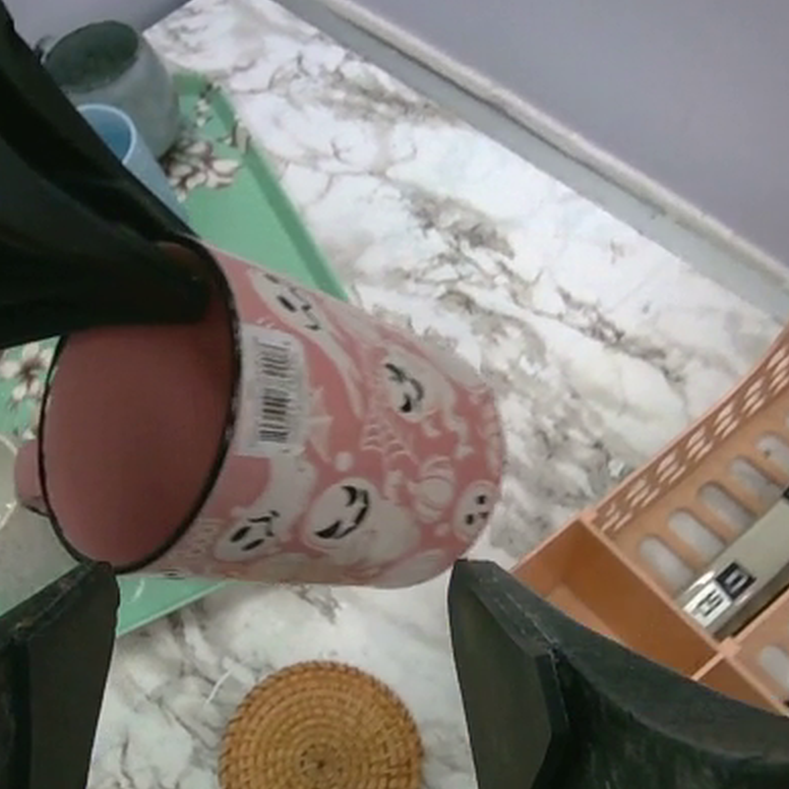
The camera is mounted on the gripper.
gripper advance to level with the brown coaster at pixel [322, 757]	7.1 cm
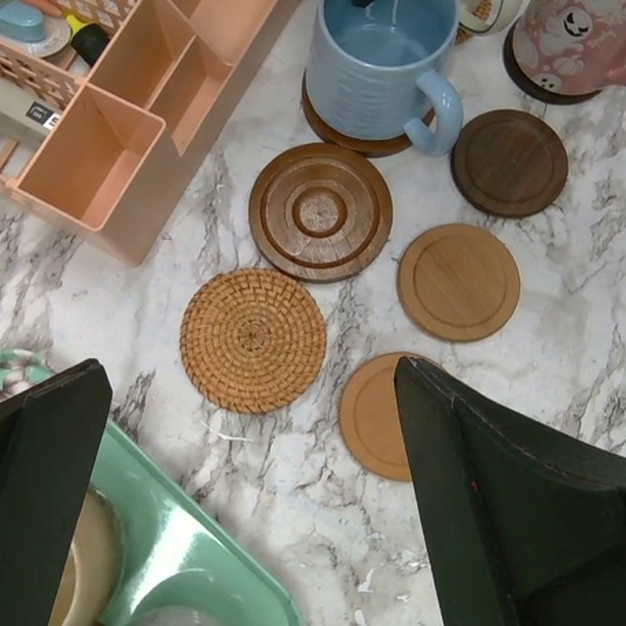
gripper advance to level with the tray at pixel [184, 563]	1.8 cm
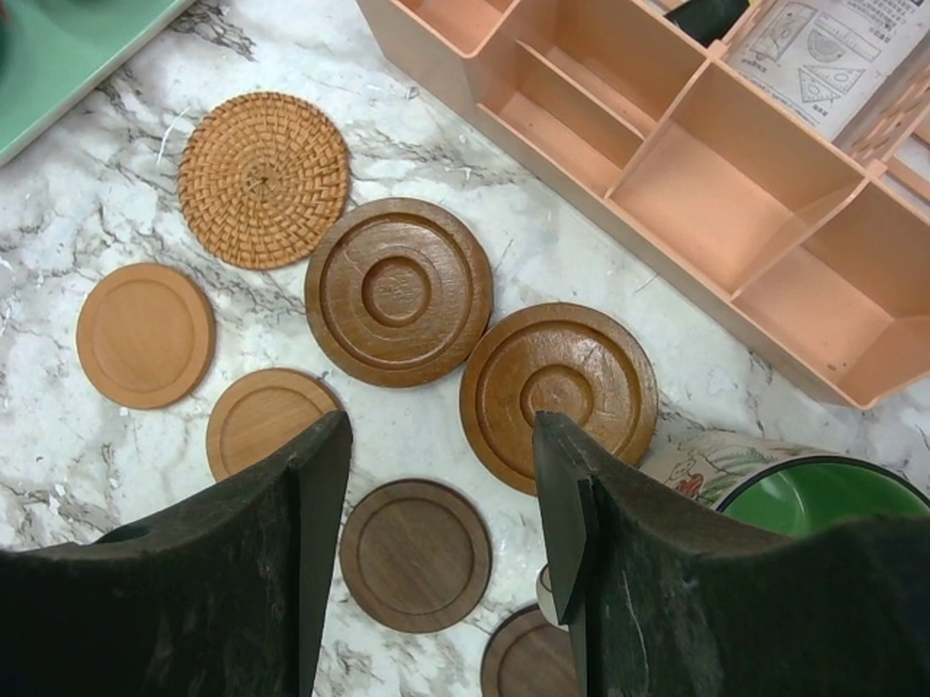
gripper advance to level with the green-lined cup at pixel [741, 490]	1.1 cm
